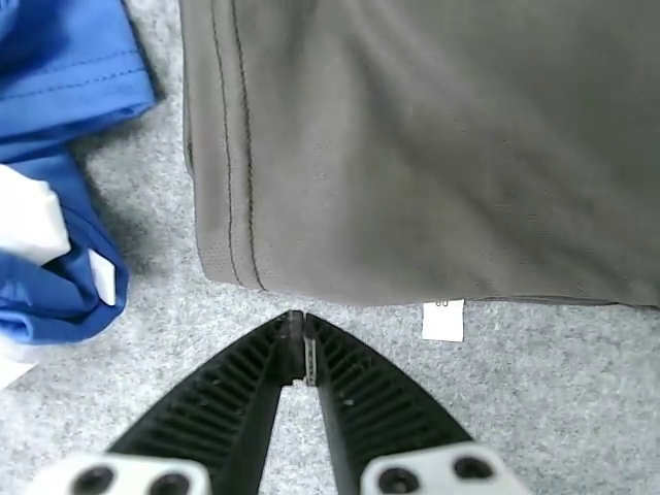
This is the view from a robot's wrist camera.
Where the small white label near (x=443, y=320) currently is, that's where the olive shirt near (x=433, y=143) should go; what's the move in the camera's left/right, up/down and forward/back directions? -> 0.009 metres to the right; 0.064 metres down; 0.022 metres forward
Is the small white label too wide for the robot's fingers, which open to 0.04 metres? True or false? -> false
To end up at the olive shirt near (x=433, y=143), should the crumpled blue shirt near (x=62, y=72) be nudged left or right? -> right
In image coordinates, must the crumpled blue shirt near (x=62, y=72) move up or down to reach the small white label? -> down
